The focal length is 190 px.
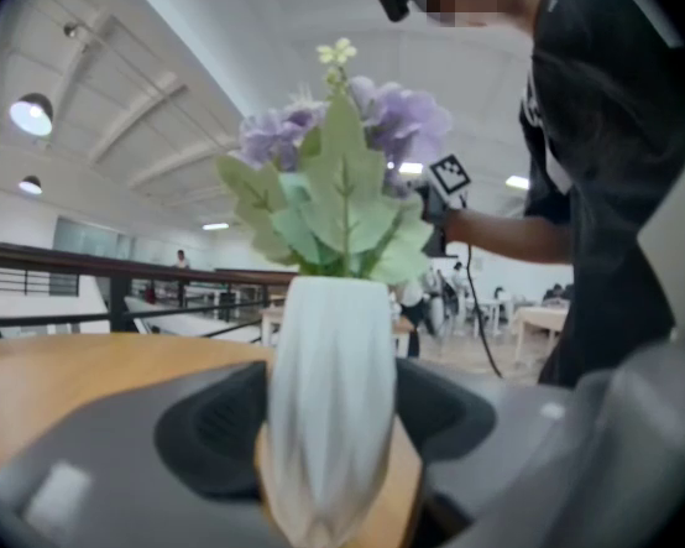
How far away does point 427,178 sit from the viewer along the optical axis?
0.773 ft

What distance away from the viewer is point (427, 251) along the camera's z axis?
0.28 metres

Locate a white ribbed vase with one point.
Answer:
(331, 360)

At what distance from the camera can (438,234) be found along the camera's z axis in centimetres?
26.5

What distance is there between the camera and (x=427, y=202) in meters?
0.24
